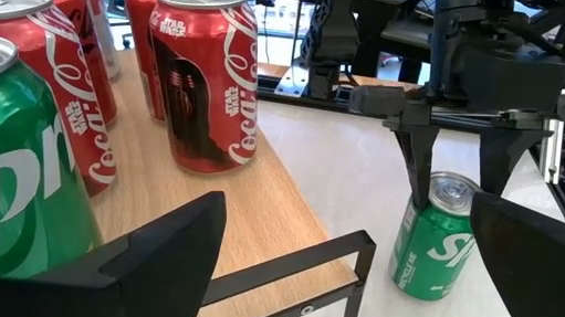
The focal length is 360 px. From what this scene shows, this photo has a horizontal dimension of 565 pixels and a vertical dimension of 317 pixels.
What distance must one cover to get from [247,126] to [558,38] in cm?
21.9

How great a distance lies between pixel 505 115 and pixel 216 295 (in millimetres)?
251

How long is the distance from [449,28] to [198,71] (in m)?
0.170

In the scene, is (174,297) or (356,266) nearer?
(174,297)

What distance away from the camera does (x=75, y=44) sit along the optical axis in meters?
0.198

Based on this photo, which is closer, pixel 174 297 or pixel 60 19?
pixel 174 297

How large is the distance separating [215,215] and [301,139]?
0.474m

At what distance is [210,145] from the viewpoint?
0.802 ft

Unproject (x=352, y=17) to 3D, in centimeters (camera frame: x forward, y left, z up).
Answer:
(54.5, -10.9, 22.1)

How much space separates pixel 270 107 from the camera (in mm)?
647

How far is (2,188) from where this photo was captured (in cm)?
12.8

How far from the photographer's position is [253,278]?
0.537 feet

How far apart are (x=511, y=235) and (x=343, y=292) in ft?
0.439

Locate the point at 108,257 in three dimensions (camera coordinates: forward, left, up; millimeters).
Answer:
(69, 32, -19)

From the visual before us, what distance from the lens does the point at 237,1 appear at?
204 mm

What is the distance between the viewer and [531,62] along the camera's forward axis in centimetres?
18.9

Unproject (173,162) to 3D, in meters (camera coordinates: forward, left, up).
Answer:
(0.280, 0.083, -0.003)

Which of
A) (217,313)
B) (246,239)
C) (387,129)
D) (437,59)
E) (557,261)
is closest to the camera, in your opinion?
(557,261)

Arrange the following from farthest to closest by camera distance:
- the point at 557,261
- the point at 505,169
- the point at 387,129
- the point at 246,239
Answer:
the point at 387,129
the point at 505,169
the point at 246,239
the point at 557,261

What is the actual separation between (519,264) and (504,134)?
0.241 meters

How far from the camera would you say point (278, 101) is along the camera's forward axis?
0.664 meters

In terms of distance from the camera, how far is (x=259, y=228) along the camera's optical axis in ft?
0.745
